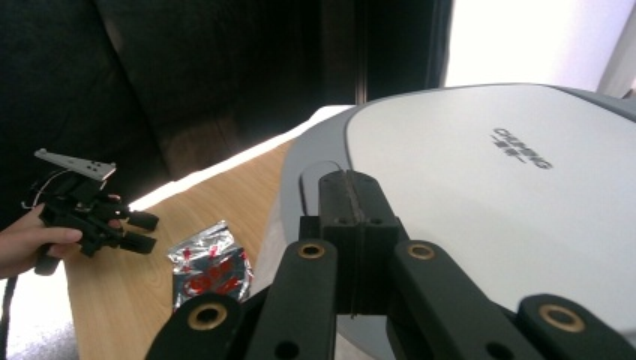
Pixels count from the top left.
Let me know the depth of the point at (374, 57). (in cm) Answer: 158.8
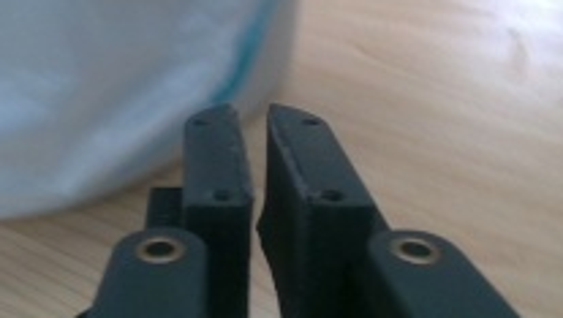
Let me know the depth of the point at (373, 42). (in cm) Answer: 29.9
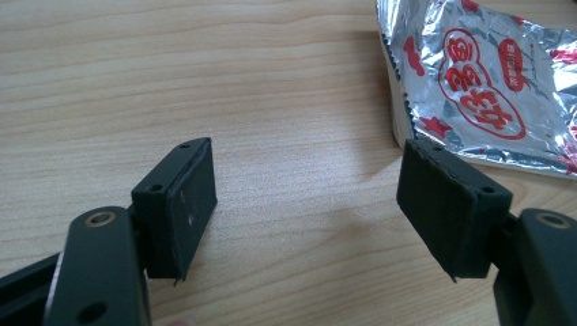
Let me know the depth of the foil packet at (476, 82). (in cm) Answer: 16.2
